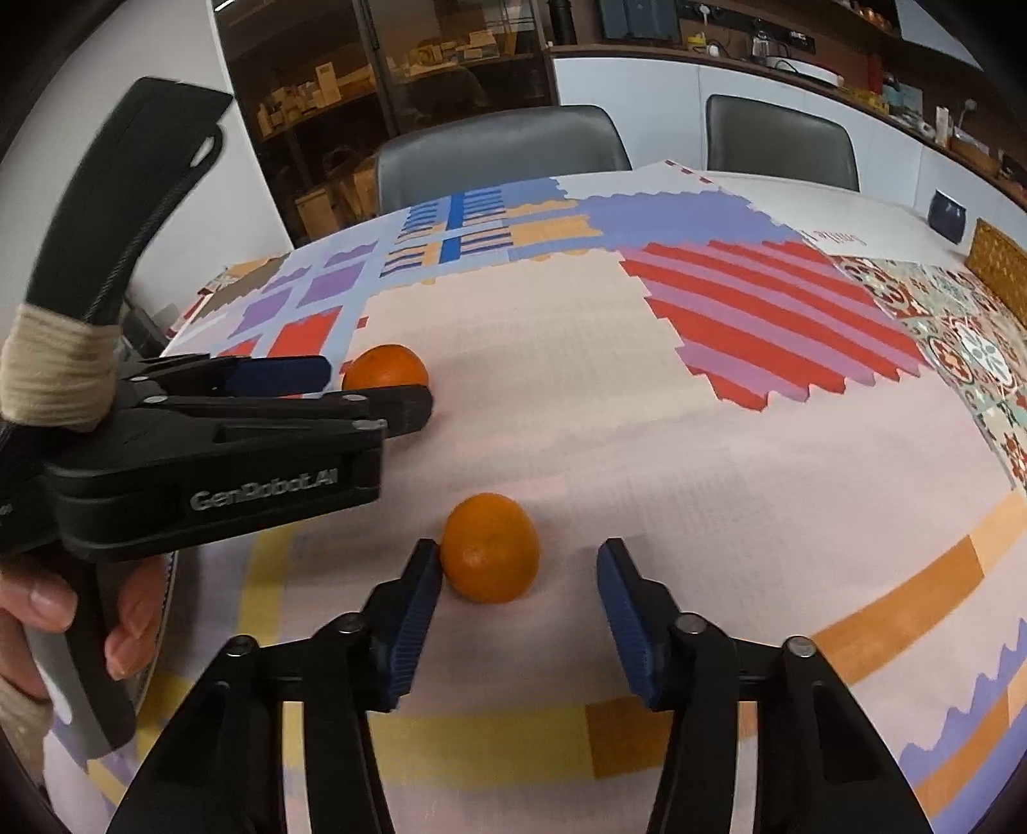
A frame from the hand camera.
With view-space z negative in front of the camera, would the smaller orange at (x=383, y=366) or the larger orange at (x=490, y=539) have a z of greater magnitude? Answer the smaller orange at (x=383, y=366) or the larger orange at (x=490, y=539).
the smaller orange
Would it be a mistake to say the smaller orange at (x=383, y=366) is farther from the camera than the larger orange at (x=490, y=539)?
no
If you scatter-plot the objects' pixel coordinates on matplotlib's default y-up axes without inverting them, which of the smaller orange at (x=383, y=366) or the larger orange at (x=490, y=539) is plotted higher?
the larger orange
